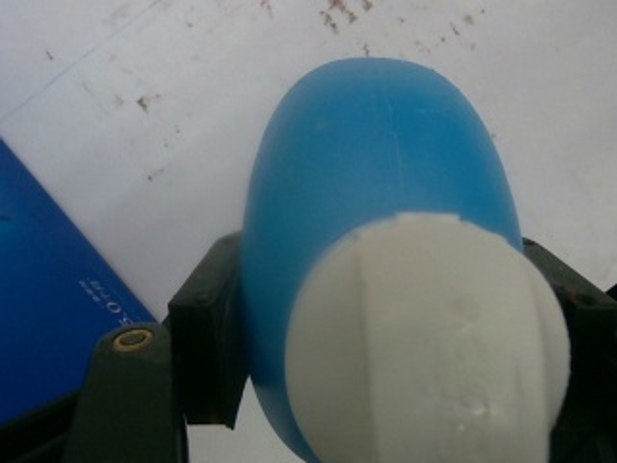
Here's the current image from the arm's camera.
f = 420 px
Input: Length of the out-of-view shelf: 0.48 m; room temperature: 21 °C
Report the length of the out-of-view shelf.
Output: 0.48 m
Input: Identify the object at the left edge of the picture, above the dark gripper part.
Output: It is a flat, dark blue item with small pale lettering on it.
Input: Can you tell if the blue bottle @ <371, 174> is more than 3 cm away from the camera?
Output: Yes.
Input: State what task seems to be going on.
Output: A gripper seems to be grasping or holding a rounded blue and white object.
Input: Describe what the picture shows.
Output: A rounded blue object with a round white end sits between dark gripper jaws above a white surface with brown specks, with a flat blue item at the left.
Input: depth check: the spot at pixel <4, 396> vs the spot at pixel <315, 58>, which is farther
Output: spot at pixel <315, 58>
Input: In this picture, how far from the camera is the spot at pixel <272, 352>? Measure in centimetres.
Output: 7.6
